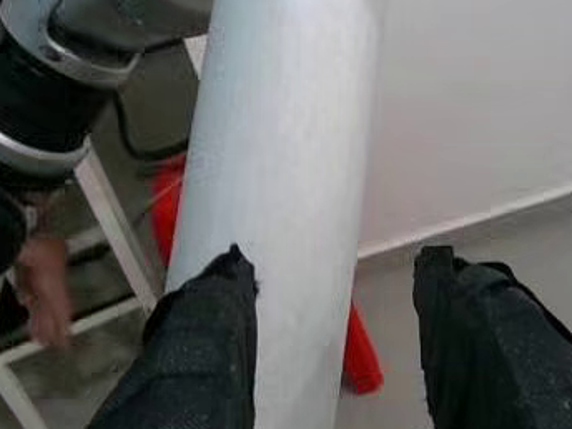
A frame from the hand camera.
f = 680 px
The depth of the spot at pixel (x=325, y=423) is 12.4 cm.
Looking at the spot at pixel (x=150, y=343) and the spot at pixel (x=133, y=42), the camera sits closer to the spot at pixel (x=150, y=343).
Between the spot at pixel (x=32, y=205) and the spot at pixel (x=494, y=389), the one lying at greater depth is the spot at pixel (x=32, y=205).
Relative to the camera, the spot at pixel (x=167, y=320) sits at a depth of 8.1 cm.
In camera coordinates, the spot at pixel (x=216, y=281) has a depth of 9.0 cm.
